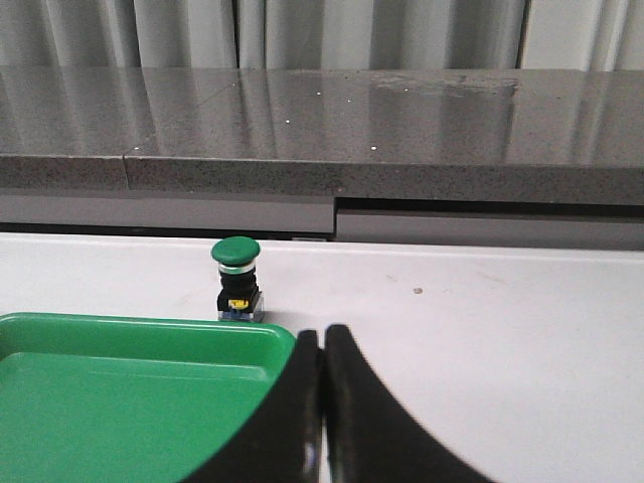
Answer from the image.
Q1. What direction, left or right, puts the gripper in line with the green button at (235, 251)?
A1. Left.

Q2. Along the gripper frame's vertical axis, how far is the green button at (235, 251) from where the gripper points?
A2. Down 0.080 metres.

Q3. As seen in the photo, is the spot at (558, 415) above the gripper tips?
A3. No.

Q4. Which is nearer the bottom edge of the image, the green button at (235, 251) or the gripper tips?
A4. The gripper tips.

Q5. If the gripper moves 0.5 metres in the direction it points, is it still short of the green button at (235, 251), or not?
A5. No.

